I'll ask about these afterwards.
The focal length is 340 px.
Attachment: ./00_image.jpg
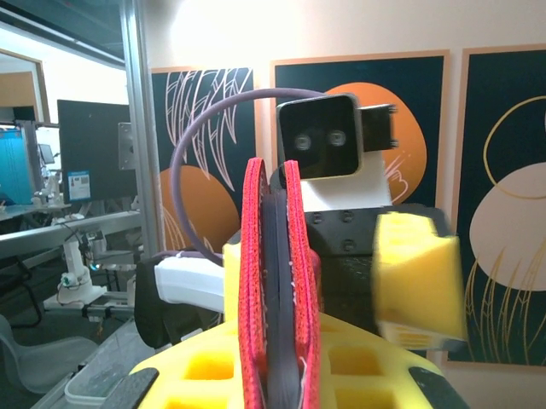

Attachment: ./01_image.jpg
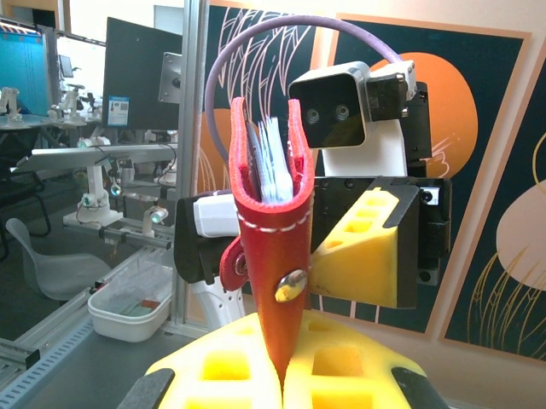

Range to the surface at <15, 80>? 337.2 centimeters
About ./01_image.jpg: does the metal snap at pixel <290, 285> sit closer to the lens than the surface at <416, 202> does yep
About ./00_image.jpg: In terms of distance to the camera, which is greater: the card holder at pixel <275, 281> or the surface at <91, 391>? the surface at <91, 391>
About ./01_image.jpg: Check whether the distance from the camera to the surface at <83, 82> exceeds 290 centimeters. yep
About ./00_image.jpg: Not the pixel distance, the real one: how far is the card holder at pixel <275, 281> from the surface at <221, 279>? 29.2 centimeters
